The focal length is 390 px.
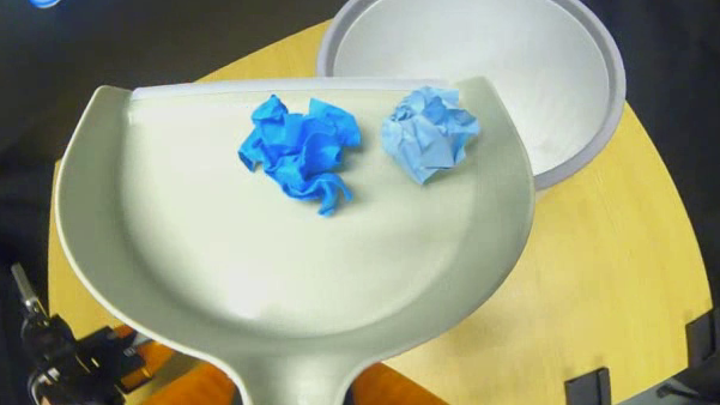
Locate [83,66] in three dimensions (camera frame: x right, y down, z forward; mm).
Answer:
(-463, -265, 489)

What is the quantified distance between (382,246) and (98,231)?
12.7 centimetres

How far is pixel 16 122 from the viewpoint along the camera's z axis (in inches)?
19.87

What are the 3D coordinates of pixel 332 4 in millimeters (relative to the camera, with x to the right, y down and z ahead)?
(-35, -399, 598)

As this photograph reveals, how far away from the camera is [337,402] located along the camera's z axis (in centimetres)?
10.1

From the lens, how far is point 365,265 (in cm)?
16.6

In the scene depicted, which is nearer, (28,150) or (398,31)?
(398,31)

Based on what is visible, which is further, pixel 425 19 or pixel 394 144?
pixel 425 19

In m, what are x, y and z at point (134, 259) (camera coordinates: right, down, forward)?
(-0.098, 0.030, 0.146)

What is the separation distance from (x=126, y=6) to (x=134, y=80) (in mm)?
184

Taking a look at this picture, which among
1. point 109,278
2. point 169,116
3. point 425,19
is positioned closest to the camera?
point 109,278

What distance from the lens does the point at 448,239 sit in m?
0.173

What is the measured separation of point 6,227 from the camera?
2.253 feet

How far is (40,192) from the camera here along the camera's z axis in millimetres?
696

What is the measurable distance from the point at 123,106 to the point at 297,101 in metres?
0.095

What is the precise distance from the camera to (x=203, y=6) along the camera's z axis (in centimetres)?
49.7

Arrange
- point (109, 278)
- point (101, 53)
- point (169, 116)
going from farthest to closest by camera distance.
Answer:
point (101, 53) > point (169, 116) > point (109, 278)

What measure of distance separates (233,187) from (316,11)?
0.575m

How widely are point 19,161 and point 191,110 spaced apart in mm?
772

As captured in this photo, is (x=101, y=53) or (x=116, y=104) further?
(x=101, y=53)

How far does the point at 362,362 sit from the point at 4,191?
983mm

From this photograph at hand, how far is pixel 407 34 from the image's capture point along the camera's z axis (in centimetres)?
32.7

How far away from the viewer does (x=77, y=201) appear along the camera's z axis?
0.437 ft
